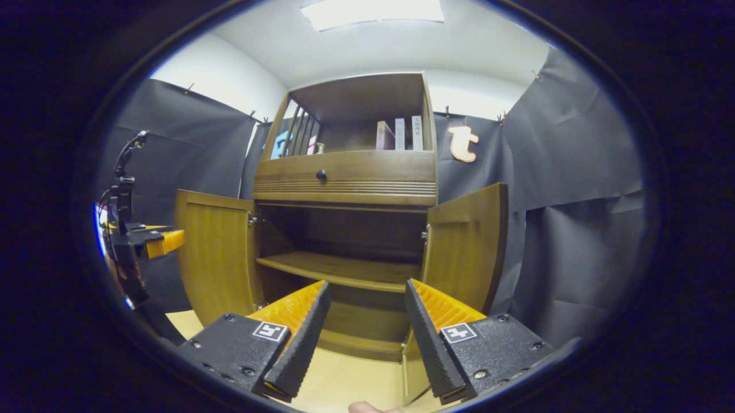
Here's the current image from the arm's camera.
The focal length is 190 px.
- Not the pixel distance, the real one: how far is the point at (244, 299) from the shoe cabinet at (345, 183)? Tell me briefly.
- It's about 54.7 centimetres.
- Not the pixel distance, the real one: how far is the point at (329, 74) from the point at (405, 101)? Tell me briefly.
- It's about 170.4 centimetres.
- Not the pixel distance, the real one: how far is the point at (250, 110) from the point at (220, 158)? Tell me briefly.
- It's about 73.8 centimetres.
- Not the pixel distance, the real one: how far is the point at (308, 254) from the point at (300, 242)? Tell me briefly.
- It's about 11.7 centimetres.
